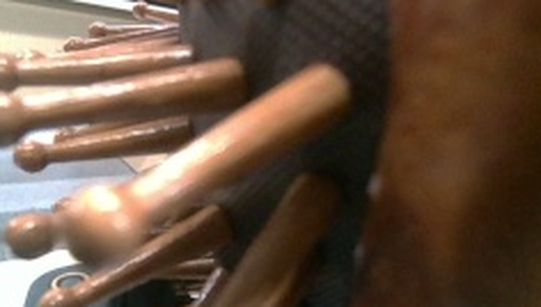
Tell me how far into the scene pixel (x=328, y=200) sits, measured from the camera.
Maybe 57 mm.
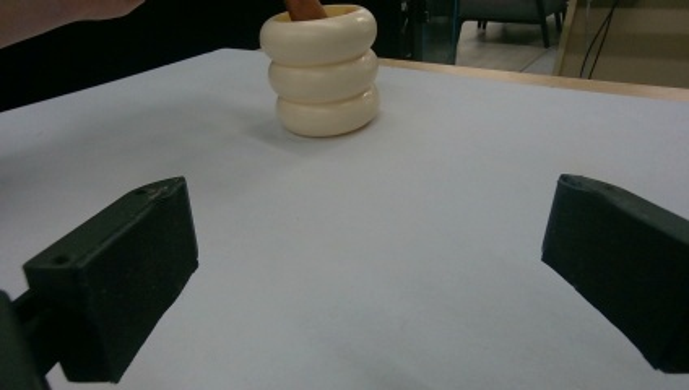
Tell me how far into the scene pixel (x=226, y=346) sits, measured from the camera.
Maybe 162 mm.
